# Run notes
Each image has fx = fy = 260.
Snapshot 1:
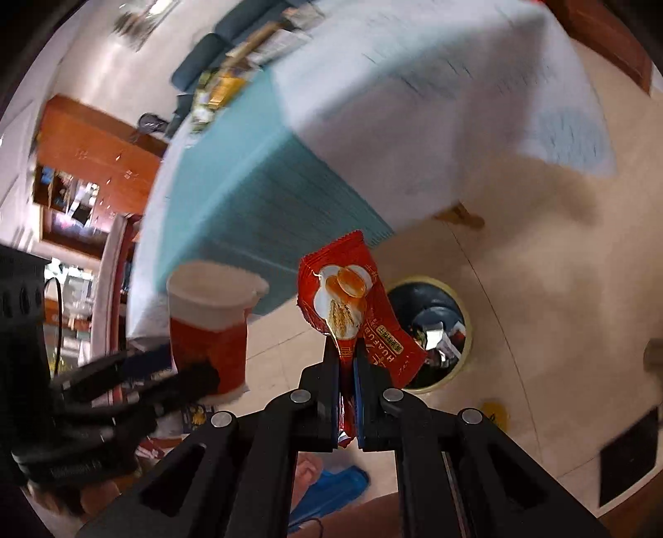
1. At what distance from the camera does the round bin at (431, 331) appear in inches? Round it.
29 inches
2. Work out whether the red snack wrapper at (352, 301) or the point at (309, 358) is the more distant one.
the point at (309, 358)
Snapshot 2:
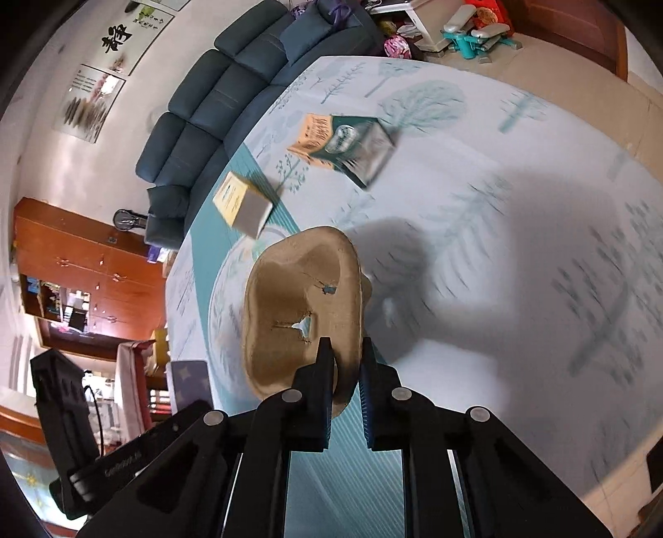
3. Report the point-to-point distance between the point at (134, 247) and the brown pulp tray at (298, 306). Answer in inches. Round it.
118 inches
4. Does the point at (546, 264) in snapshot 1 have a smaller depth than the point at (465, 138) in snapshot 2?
no
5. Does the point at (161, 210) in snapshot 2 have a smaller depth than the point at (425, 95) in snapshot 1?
no
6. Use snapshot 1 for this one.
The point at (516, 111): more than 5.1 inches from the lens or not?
yes
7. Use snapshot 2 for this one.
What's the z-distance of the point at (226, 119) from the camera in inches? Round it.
63 inches
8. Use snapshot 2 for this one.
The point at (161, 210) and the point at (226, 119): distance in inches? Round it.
35 inches
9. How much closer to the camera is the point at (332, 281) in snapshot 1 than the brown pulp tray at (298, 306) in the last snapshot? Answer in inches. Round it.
2 inches
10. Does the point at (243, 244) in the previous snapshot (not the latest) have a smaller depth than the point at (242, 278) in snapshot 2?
yes
